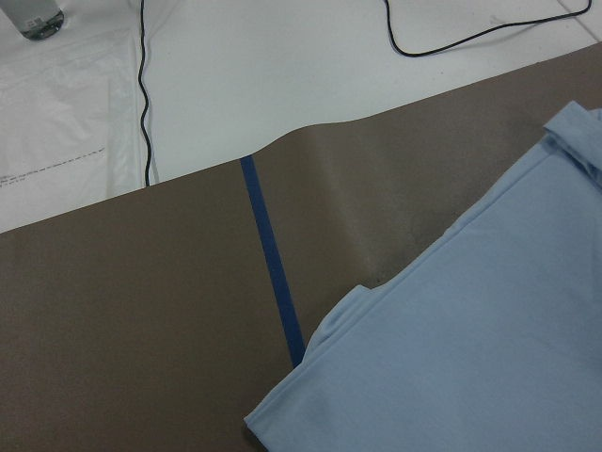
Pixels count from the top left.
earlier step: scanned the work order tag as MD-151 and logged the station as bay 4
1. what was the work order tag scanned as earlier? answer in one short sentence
the work order tag was scanned as MD-151.
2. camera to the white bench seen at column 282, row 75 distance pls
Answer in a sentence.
The range from the camera to the white bench seen at column 282, row 75 is 0.543 m.
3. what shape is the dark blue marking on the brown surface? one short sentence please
it's a long, narrow, straight strip.
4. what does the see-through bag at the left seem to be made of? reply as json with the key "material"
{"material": "plastic"}
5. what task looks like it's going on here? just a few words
folding or flattening light blue fabric
